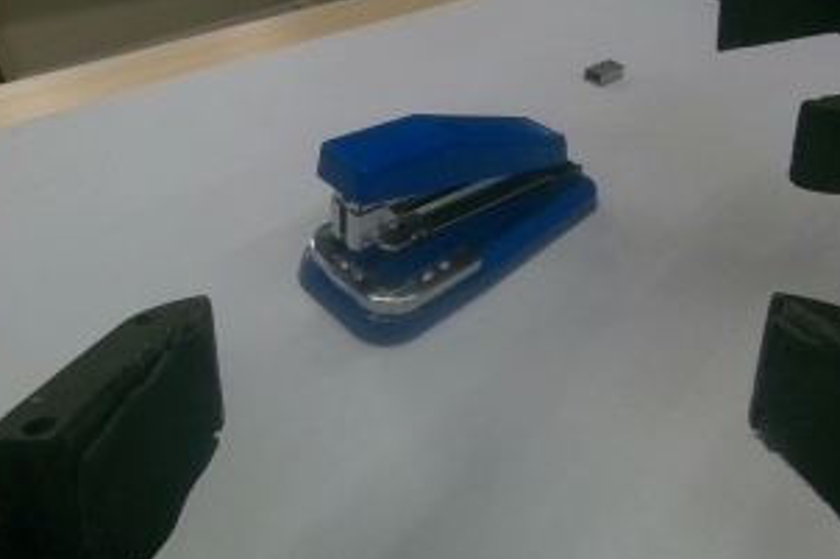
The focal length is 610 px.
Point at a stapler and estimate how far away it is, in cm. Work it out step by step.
Location: (460, 193)
Edges: (303, 285), (537, 124)
Apparent size = √((537 - 303)² + (285 - 124)²) = 284 px
True size ≈ 11.2 cm
Depth = focal length · true size / apparent size = 610 · 11.2 / 284 = 24.1 cm
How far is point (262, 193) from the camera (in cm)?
27.1
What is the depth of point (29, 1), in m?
1.205
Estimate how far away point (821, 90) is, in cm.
38.3
